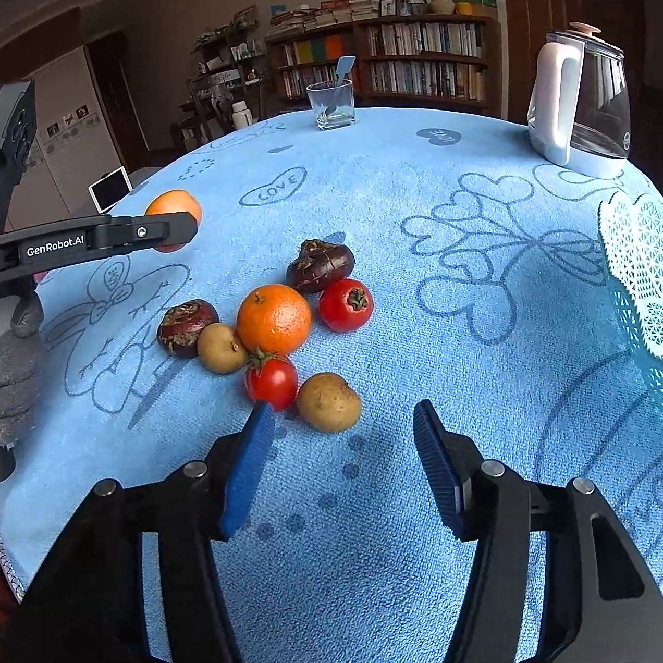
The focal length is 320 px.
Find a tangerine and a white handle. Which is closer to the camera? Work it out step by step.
Tangerine: at (273, 318), depth ≈ 15.3 cm
White handle: at (554, 99), depth ≈ 21.1 cm
Comparison: 15.3 < 21.1
Closer: tangerine
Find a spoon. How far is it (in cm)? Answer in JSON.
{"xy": [345, 64], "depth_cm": 33.5}
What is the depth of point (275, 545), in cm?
10.4
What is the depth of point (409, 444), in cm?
13.1
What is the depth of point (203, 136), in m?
2.647
